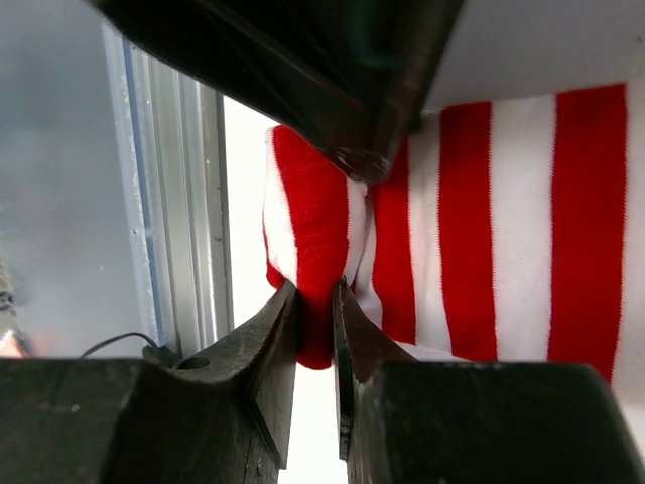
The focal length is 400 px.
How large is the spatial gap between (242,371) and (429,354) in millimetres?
90

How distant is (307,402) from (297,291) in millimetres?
96

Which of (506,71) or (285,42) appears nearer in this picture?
(285,42)

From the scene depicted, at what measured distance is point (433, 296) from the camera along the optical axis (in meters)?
0.133

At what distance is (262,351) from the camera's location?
8.2 cm

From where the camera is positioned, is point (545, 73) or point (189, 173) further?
point (189, 173)

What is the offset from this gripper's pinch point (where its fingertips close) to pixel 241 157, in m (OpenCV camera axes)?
(-0.037, -0.058, 0.040)

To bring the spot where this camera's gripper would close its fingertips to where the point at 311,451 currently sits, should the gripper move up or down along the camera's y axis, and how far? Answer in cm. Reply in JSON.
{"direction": "down", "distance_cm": 9.5}

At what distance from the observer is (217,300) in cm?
23.2

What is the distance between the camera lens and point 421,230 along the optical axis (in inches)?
5.18

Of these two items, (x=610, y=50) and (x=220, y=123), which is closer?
(x=610, y=50)

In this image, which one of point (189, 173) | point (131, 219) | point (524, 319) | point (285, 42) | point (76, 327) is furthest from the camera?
point (76, 327)

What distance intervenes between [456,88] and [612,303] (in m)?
0.074

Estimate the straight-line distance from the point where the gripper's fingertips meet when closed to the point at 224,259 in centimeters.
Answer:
9.0

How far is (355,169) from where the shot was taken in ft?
0.378

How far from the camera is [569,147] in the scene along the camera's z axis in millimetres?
103

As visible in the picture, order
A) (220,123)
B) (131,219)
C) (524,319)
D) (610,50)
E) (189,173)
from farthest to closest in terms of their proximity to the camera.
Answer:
(131,219), (189,173), (220,123), (524,319), (610,50)

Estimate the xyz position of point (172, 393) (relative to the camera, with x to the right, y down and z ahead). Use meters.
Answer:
(-0.017, 0.016, 0.042)

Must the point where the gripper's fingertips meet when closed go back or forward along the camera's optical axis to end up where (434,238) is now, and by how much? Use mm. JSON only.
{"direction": "back", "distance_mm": 20}

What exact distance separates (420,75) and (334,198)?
0.061m

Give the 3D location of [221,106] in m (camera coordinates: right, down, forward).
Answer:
(-0.053, -0.064, 0.190)

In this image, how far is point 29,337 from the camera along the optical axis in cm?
57.4

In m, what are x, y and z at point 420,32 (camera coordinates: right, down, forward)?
(0.014, -0.032, 0.061)

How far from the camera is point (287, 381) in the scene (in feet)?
0.357

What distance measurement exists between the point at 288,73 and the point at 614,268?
0.095 m

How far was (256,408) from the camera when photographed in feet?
0.223

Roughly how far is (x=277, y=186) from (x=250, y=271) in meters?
0.088
